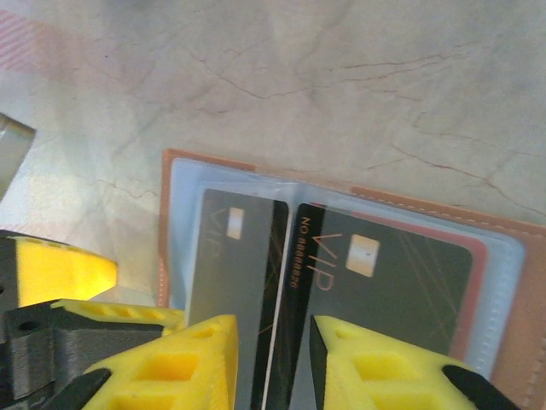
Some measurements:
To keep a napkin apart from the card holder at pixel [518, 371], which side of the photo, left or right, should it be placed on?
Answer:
Left.
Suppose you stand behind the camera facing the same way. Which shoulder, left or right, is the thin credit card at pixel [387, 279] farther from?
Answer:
Left.
